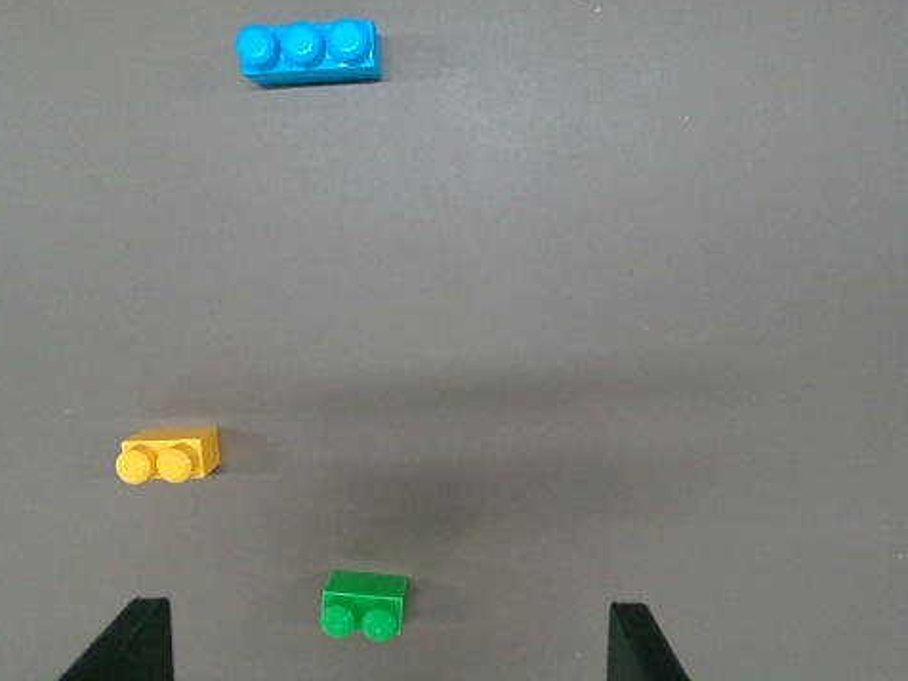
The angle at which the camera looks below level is 81 deg.
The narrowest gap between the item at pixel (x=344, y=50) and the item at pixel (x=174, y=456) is 26.3 cm.
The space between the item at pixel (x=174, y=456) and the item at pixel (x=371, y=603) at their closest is 12.7 cm.
